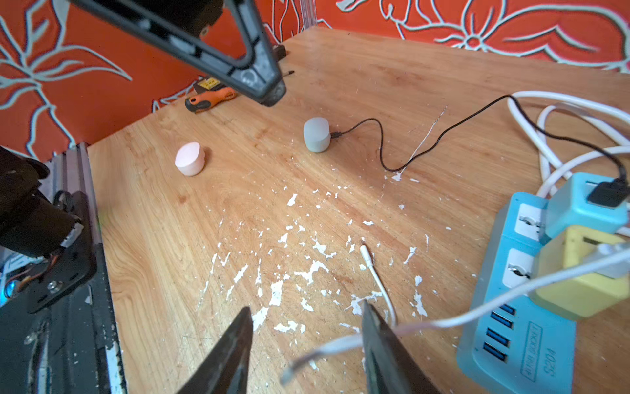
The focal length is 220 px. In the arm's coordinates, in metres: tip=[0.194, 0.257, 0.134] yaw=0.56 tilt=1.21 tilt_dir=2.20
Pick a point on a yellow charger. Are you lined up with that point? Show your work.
Yellow charger: at (569, 298)
Where the gripper would land if lowered straight down: (334, 360)
Offset right in the picture ≈ 0.151 m
Offset up in the picture ≈ 0.021 m
Picture right, in the arm's axes = (cos(yaw), sin(yaw)) = (cos(0.56), sin(0.56)) = (0.847, 0.531)
Picture up, in the arm's axes = (-sin(yaw), cos(yaw)) = (-0.531, 0.847)
Move = offset right * picture right + offset up * picture up = 0.151 * (0.847, 0.531) + 0.021 * (-0.531, 0.847) = (0.117, 0.098) m
Target = tip + move = (0.194, 0.257) + (0.117, 0.098) = (0.311, 0.355) m
Distance to move = sqrt(0.117^2 + 0.098^2) = 0.153 m
Lined up (within 0.02 m)? 0.153 >= 0.02, so no
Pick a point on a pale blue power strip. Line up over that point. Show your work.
Pale blue power strip: at (517, 346)
Where the gripper would land if lowered straight down: (334, 360)
Offset right in the picture ≈ 0.124 m
Offset up in the picture ≈ 0.002 m
Picture right, in the arm's axes = (cos(yaw), sin(yaw)) = (cos(0.56), sin(0.56)) = (0.847, 0.531)
Picture up, in the arm's axes = (-sin(yaw), cos(yaw)) = (-0.531, 0.847)
Move = offset right * picture right + offset up * picture up = 0.124 * (0.847, 0.531) + 0.002 * (-0.531, 0.847) = (0.104, 0.068) m
Target = tip + move = (0.194, 0.257) + (0.104, 0.068) = (0.298, 0.325) m
Distance to move = sqrt(0.104^2 + 0.068^2) = 0.124 m
Already lined up (within 0.02 m)? 0.124 >= 0.02, so no
